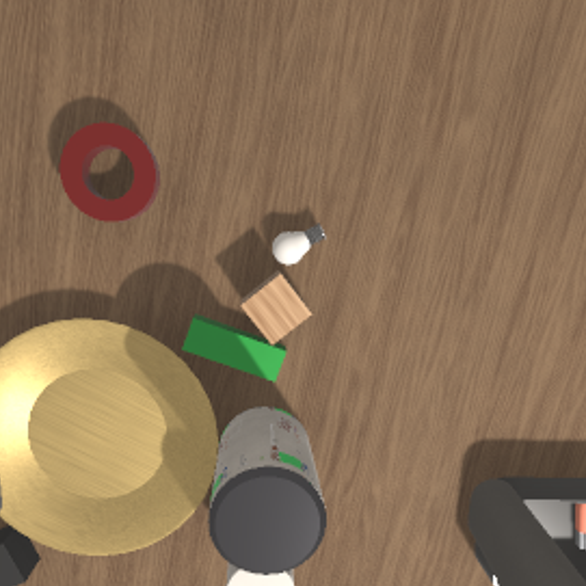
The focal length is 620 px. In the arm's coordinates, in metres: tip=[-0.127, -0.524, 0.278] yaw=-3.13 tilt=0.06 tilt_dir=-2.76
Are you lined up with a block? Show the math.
Block: at (234, 347)
Where the gripper would land: (249, 309)
Offset right in the picture ≈ -0.009 m
Offset up in the picture ≈ -0.023 m
Picture right, in the arm's axes = (cos(yaw), sin(yaw)) = (cos(-3.13), sin(-3.13)) = (-1.000, -0.012)
Picture up, in the arm's axes = (-sin(yaw), cos(yaw)) = (0.012, -1.000)
Move = offset right * picture right + offset up * picture up = -0.009 * (-1.000, -0.012) + (-0.023) * (0.012, -1.000) = (0.009, 0.023) m
Goal = tip + move = (-0.127, -0.524) + (0.009, 0.023) = (-0.118, -0.501) m
Distance to move = sqrt(0.009^2 + 0.023^2) = 0.025 m
Lined up (within 0.02 m)? 0.025 >= 0.02, so no
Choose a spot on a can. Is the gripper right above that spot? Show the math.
Can: at (267, 494)
Where the gripper would land: (249, 309)
Offset right in the picture ≈ 0.013 m
Offset up in the picture ≈ -0.083 m
Picture right, in the arm's axes = (cos(yaw), sin(yaw)) = (cos(-3.13), sin(-3.13)) = (-1.000, -0.012)
Picture up, in the arm's axes = (-sin(yaw), cos(yaw)) = (0.012, -1.000)
Move = offset right * picture right + offset up * picture up = 0.013 * (-1.000, -0.012) + (-0.083) * (0.012, -1.000) = (-0.014, 0.083) m
Goal = tip + move = (-0.127, -0.524) + (-0.014, 0.083) = (-0.141, -0.441) m
Distance to move = sqrt((-0.014)^2 + 0.083^2) = 0.084 m
Lined up (within 0.02 m)? 0.084 >= 0.02, so no
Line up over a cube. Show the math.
Cube: at (275, 308)
Where the gripper would land: (249, 309)
Offset right in the picture ≈ 0.017 m
Offset up in the picture ≈ 0.006 m
Picture right, in the arm's axes = (cos(yaw), sin(yaw)) = (cos(-3.13), sin(-3.13)) = (-1.000, -0.012)
Picture up, in the arm's axes = (-sin(yaw), cos(yaw)) = (0.012, -1.000)
Move = offset right * picture right + offset up * picture up = 0.017 * (-1.000, -0.012) + 0.006 * (0.012, -1.000) = (-0.017, -0.006) m
Goal = tip + move = (-0.127, -0.524) + (-0.017, -0.006) = (-0.144, -0.530) m
Distance to move = sqrt((-0.017)^2 + (-0.006)^2) = 0.018 m
Lined up before moving (within 0.02 m)? 0.018 < 0.02, so yes
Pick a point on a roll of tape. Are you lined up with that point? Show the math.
Roll of tape: at (81, 167)
Where the gripper would land: (249, 309)
Offset right in the picture ≈ -0.106 m
Offset up in the picture ≈ 0.086 m
Picture right, in the arm's axes = (cos(yaw), sin(yaw)) = (cos(-3.13), sin(-3.13)) = (-1.000, -0.012)
Picture up, in the arm's axes = (-sin(yaw), cos(yaw)) = (0.012, -1.000)
Move = offset right * picture right + offset up * picture up = -0.106 * (-1.000, -0.012) + 0.086 * (0.012, -1.000) = (0.107, -0.085) m
Goal = tip + move = (-0.127, -0.524) + (0.107, -0.085) = (-0.020, -0.609) m
Distance to move = sqrt(0.107^2 + (-0.085)^2) = 0.137 m
Lined up (within 0.02 m)? 0.137 >= 0.02, so no
